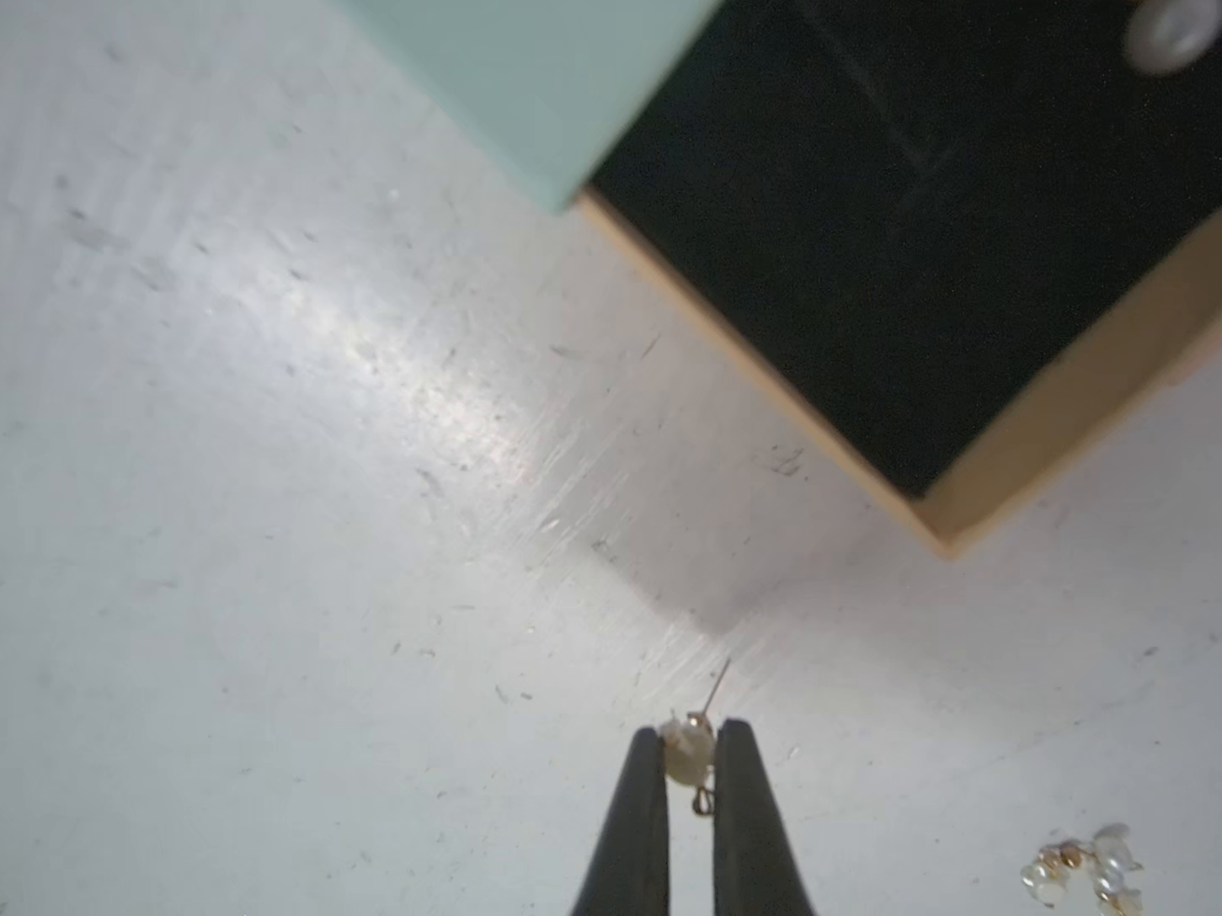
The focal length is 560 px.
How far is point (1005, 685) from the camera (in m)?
0.163
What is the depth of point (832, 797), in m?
0.169
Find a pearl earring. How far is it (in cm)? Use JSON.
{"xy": [1101, 858], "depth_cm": 17.7}
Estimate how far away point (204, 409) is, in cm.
10.3
